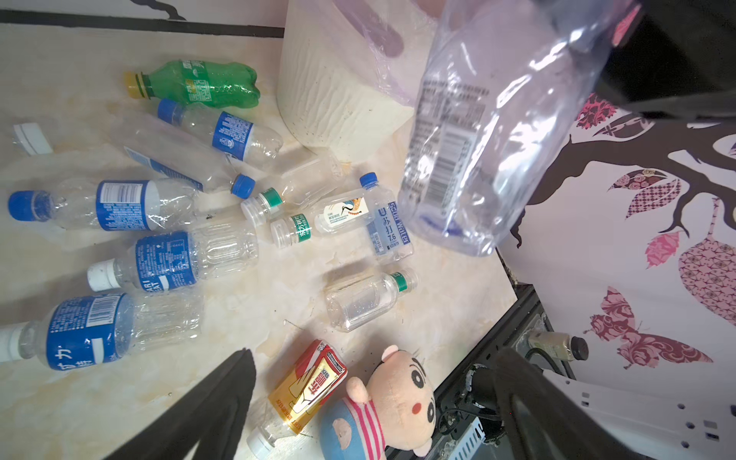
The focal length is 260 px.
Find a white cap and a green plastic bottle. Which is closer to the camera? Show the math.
White cap: pixel (101, 272), depth ≈ 27.0 cm
Green plastic bottle: pixel (218, 85), depth ≈ 37.3 cm
Comparison: 27.0 < 37.3
Closer to the camera: white cap
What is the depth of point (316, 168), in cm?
47.2
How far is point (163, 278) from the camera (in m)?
0.286
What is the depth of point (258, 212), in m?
0.364
